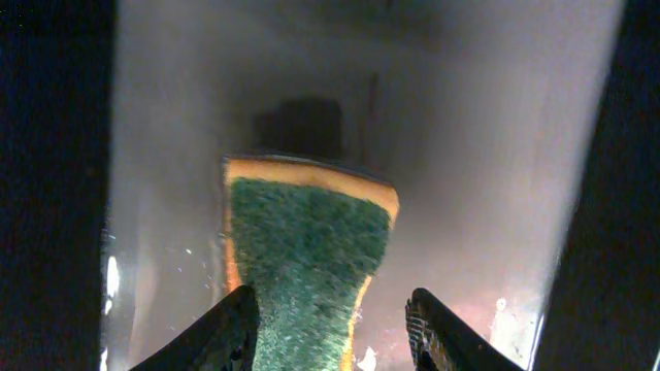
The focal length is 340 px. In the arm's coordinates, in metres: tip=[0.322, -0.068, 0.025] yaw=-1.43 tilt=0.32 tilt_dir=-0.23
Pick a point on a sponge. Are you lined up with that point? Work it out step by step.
Sponge: at (310, 212)
Going straight down, the gripper lands at: (329, 300)
Offset right in the image ~ -0.005 m
Offset up in the image ~ 0.027 m
Image right, in the arm's axes = (cos(yaw), sin(yaw)) = (cos(-1.43), sin(-1.43)) = (0.140, -0.990)
Image up, in the arm's axes = (-sin(yaw), cos(yaw)) = (0.990, 0.140)
Move = offset right * image right + offset up * image up = -0.005 * (0.140, -0.990) + 0.027 * (0.990, 0.140) = (0.026, 0.009) m
Target = tip + move = (0.322, -0.068) + (0.026, 0.009) = (0.348, -0.059) m
Length of the move = sqrt(0.026**2 + 0.009**2) = 0.028 m
Lined up (within 0.02 m)? 0.028 >= 0.02, so no
